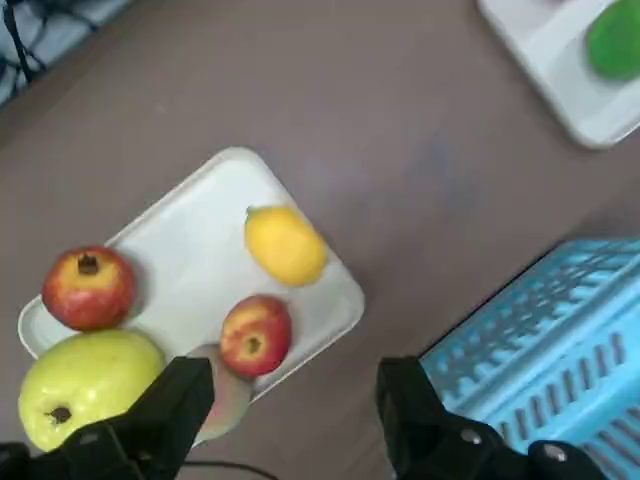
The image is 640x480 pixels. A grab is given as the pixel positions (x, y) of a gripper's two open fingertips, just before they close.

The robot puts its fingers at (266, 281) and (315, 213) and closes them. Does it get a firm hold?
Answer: Yes

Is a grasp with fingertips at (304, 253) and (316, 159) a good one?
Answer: No

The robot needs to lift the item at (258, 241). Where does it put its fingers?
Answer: [[254, 271], [311, 210]]

